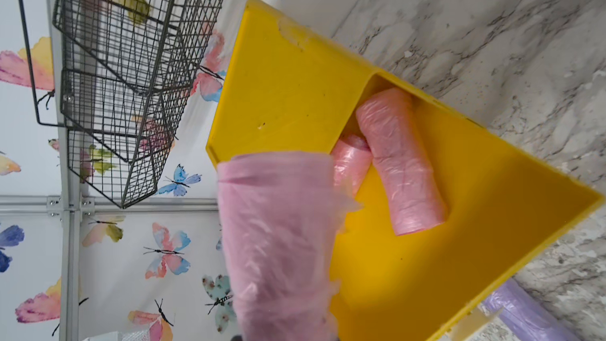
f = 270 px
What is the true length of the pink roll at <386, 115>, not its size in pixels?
10.1 cm.

